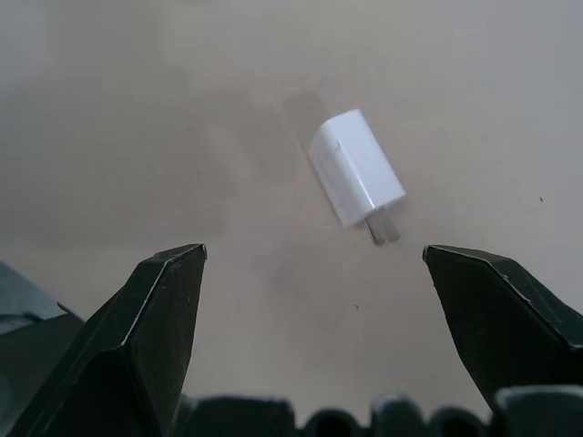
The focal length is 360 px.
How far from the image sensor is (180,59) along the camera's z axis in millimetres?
196

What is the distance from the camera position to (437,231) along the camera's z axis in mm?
193

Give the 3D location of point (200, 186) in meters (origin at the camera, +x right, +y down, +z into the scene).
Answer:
(-0.044, -0.016, 0.182)

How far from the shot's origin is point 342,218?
0.599 ft

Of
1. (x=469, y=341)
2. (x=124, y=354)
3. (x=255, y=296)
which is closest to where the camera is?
(x=124, y=354)

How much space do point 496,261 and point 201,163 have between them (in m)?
0.146

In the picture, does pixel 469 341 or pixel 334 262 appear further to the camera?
pixel 334 262

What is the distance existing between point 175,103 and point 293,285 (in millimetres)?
114

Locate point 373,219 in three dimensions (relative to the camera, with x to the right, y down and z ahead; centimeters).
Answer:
(4.1, 0.1, 17.0)

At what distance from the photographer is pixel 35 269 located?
0.526 ft

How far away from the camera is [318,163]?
183 mm

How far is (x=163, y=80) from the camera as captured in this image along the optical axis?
0.191 metres

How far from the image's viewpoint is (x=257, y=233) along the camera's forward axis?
0.596ft

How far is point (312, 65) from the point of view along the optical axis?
210 millimetres

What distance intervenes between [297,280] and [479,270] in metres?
0.110

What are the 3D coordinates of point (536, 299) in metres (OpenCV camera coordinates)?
(0.046, 0.015, 0.066)

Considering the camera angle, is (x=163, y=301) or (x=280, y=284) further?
(x=280, y=284)

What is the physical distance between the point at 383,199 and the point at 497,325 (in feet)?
0.299

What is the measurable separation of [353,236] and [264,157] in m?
0.063

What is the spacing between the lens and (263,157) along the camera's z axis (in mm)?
192

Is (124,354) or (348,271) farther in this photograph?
(348,271)

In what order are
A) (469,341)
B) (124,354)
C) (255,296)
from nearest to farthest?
(124,354)
(469,341)
(255,296)

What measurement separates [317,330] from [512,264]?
0.112m
